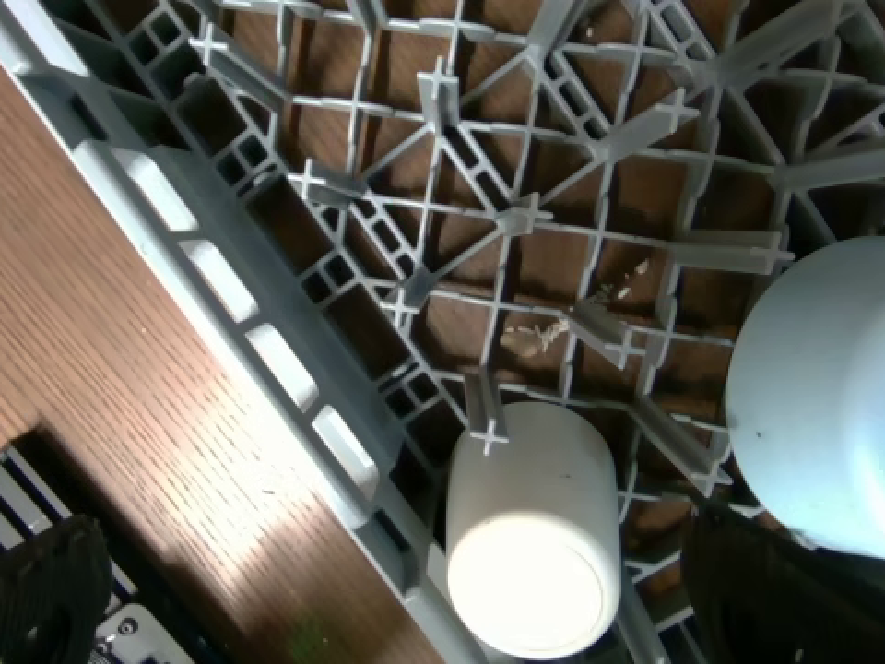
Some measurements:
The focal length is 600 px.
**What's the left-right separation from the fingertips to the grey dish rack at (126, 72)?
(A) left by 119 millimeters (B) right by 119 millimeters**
A

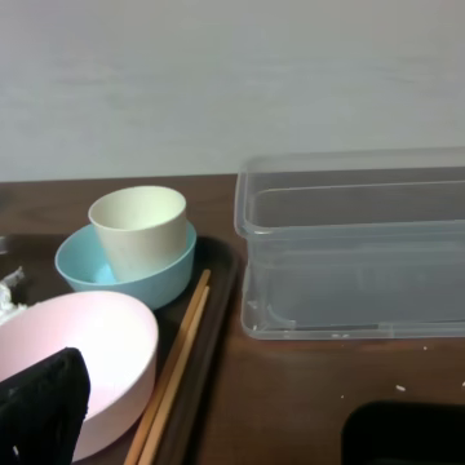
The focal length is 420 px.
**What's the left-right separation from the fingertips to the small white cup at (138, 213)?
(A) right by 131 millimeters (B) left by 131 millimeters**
B

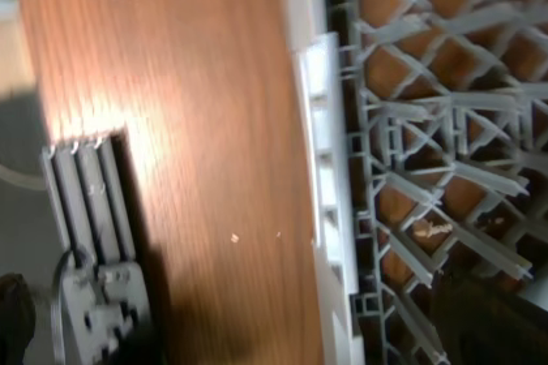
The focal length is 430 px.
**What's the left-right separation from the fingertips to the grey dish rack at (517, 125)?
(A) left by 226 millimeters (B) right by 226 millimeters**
B

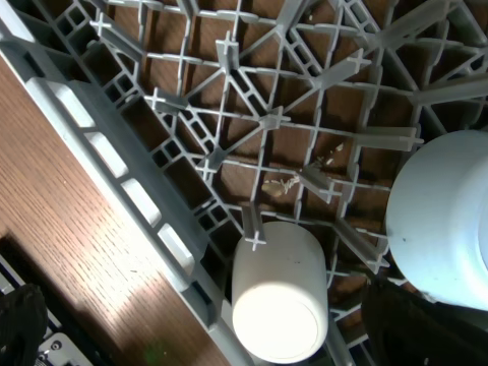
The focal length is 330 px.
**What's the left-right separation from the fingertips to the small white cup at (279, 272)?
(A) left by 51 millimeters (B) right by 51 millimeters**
B

